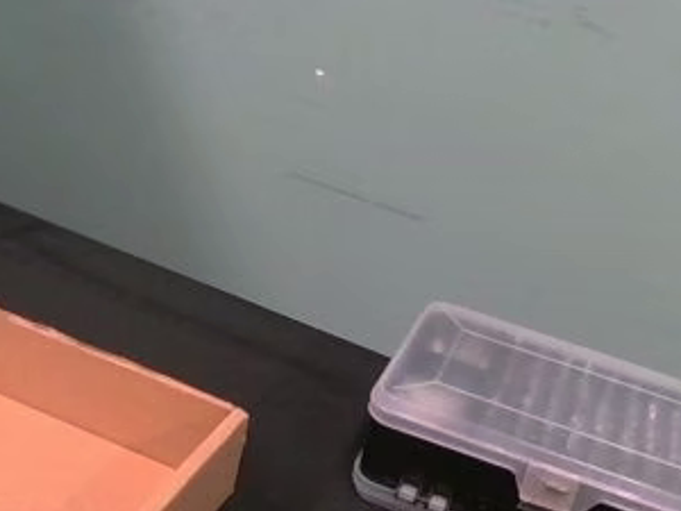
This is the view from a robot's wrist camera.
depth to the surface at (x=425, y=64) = 67.8 centimeters.
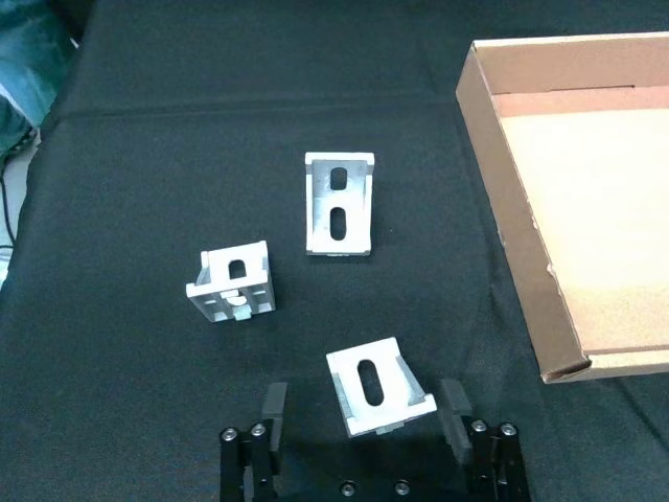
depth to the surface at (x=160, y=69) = 28.9 centimeters.
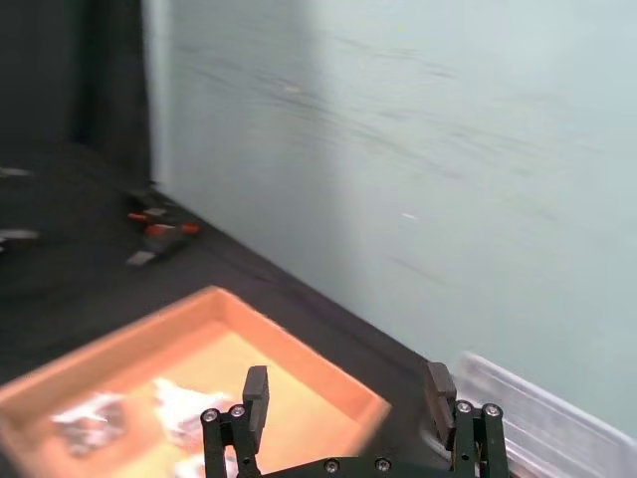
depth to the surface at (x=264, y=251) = 96.2 centimeters.
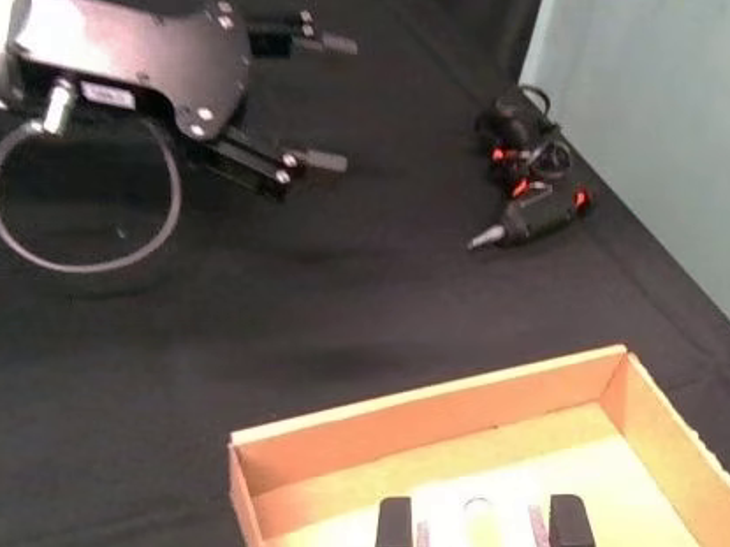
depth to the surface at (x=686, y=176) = 81.8 centimeters.
